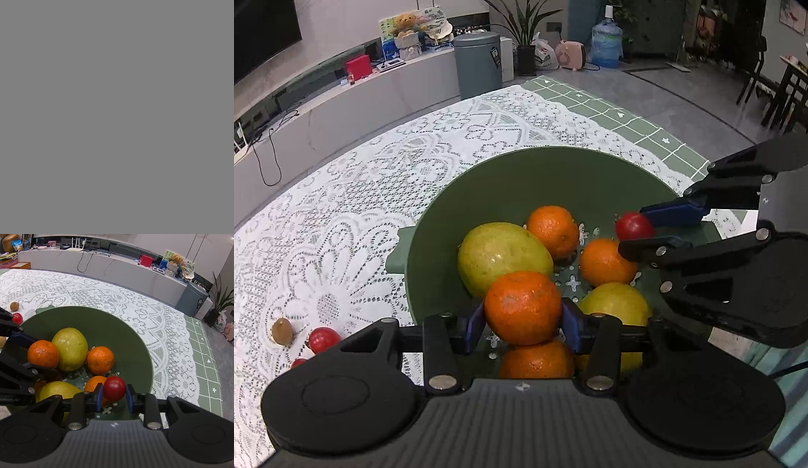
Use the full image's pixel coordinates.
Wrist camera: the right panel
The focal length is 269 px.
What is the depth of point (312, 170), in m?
1.074
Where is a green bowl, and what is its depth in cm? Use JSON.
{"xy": [435, 230], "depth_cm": 17.6}
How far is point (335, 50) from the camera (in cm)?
93.4
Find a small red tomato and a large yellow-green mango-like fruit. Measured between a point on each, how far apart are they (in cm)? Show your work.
Small red tomato: at (632, 224), depth ≈ 18.0 cm
Large yellow-green mango-like fruit: at (503, 256), depth ≈ 17.4 cm
Difference across the image ≈ 9.4 cm
Depth difference = 18.0 − 17.4 = 0.6 cm
Total distance = √(difference across the image² + depth difference²) = √(9.4² + 0.6²) = 9.4 cm
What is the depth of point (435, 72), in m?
1.228
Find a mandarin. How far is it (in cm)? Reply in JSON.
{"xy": [523, 311], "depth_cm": 12.9}
